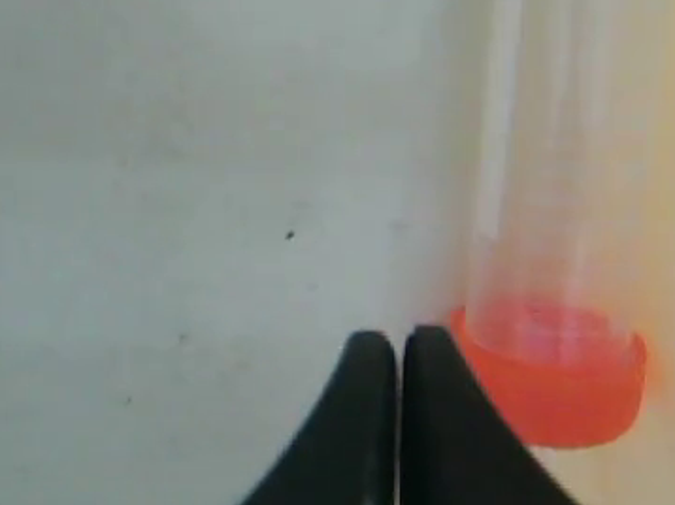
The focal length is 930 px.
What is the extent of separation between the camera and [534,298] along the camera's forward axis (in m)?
0.162

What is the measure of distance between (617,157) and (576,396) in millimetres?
41

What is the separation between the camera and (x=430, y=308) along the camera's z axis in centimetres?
16.6

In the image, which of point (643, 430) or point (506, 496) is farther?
point (643, 430)

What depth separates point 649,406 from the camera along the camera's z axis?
0.540 feet

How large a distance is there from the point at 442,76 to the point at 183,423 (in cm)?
7.3

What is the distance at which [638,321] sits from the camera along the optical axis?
164 mm

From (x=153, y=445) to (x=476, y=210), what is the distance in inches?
2.66

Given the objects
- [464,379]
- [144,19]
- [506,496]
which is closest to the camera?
[506,496]

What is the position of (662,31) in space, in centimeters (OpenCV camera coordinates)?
(5.4, -3.7, 15.0)

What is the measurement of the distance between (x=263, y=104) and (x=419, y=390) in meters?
0.063

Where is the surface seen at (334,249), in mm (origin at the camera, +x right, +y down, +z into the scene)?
(0, -1, 158)

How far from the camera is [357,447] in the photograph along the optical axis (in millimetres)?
89

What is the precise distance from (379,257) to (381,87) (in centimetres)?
3.0

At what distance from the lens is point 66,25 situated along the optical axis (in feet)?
0.444

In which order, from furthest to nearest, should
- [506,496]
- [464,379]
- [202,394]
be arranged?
1. [202,394]
2. [464,379]
3. [506,496]

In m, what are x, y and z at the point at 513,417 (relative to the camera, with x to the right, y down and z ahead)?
(0.029, 0.026, 0.153)

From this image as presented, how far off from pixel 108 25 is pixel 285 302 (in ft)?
0.177

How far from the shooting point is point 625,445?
171 millimetres

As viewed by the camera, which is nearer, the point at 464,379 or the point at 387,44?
the point at 464,379

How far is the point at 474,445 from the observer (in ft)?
0.293

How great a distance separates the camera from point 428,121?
15.2 centimetres
